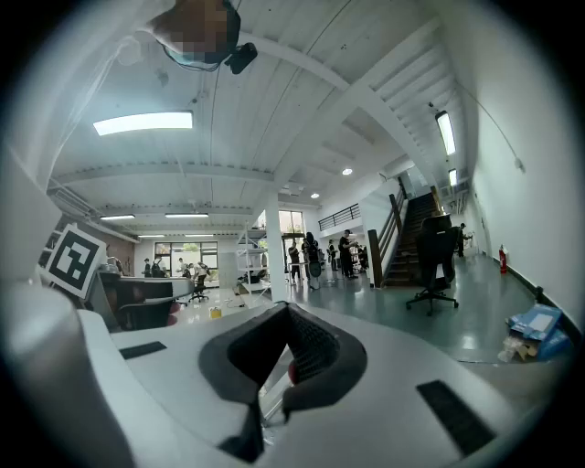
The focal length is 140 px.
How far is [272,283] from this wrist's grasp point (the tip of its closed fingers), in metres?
2.670

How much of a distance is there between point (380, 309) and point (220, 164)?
3.401 metres

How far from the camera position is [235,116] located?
1306 millimetres

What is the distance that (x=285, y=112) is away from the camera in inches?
53.82

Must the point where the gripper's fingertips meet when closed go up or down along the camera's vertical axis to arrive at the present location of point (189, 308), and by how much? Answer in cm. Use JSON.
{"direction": "down", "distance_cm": 186.3}

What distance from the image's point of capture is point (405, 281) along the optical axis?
2.243 metres

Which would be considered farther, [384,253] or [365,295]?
[384,253]

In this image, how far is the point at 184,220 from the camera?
4111 millimetres

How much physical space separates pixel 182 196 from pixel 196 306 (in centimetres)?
291.2

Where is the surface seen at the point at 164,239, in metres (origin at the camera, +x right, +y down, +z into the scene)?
(-5.358, 0.119, 4.584)

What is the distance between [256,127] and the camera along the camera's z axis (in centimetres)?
153.4

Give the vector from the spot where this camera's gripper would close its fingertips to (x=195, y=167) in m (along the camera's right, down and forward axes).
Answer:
(-1.638, -1.218, 1.826)

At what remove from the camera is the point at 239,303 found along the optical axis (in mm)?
3457

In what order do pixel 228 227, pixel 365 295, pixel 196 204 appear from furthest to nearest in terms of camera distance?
pixel 228 227 > pixel 196 204 > pixel 365 295

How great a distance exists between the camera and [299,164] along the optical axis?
6.785 feet

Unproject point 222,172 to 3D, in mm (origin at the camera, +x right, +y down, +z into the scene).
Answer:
(-1216, -1120, 2153)

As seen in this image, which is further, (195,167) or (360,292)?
(360,292)

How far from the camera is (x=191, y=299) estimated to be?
368.6 centimetres

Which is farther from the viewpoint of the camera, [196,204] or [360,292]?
[196,204]

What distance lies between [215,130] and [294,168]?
132.7 cm

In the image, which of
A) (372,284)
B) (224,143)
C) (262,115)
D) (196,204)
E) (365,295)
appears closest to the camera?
(262,115)

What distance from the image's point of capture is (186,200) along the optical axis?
301.2 centimetres

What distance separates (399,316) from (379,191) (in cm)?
383.4

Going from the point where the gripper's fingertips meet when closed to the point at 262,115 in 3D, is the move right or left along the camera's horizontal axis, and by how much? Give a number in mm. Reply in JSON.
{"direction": "left", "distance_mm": 353}

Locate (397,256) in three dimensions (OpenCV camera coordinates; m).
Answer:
(2.703, 0.520, 3.045)

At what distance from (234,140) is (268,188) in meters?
1.284

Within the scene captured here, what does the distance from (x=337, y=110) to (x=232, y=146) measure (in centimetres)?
153.2
